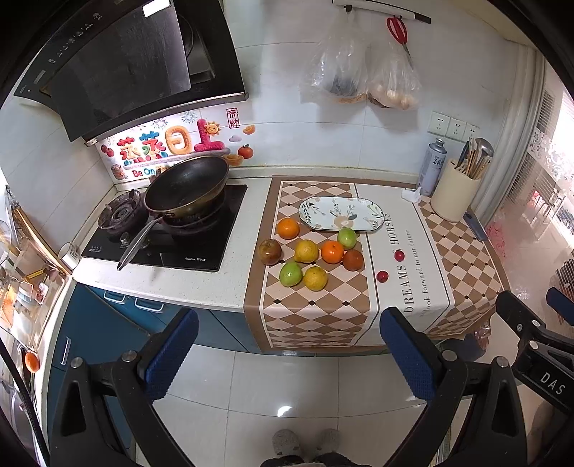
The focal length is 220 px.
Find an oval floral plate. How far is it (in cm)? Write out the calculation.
Position in the image: (323, 213)
Edges: (298, 212), (383, 215)
Span in pixels = sqrt((383 - 298)^2 + (215 - 212)^2) = 85 px
Physical span: about 28.3 cm
Depth = focal length * physical span / span in pixels = 220 * 28.3 / 85 = 73.2 cm
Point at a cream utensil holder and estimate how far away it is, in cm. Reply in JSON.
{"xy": [455, 192], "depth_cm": 60.0}
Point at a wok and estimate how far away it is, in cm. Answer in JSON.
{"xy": [188, 185], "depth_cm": 74.8}
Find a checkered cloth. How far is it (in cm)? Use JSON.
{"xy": [467, 261], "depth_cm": 56.5}
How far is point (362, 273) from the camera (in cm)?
57.0
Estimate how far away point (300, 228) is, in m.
0.685
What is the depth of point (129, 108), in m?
0.445
